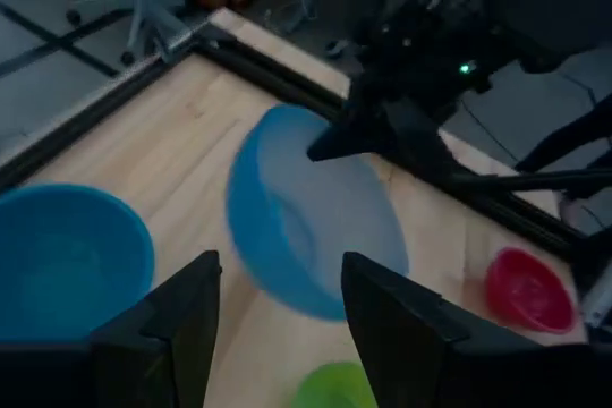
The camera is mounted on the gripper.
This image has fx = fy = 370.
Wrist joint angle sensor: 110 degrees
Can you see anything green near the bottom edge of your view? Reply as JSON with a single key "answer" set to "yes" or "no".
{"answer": "yes"}

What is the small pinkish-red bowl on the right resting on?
The pinkish-red bowl is on the light wooden surface.

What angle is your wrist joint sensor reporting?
110 degrees

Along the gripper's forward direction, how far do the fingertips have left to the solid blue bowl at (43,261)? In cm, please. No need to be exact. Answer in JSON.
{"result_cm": 19}

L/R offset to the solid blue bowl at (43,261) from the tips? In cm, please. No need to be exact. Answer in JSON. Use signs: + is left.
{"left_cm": 20}

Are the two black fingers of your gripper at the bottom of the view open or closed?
The gripper is open.

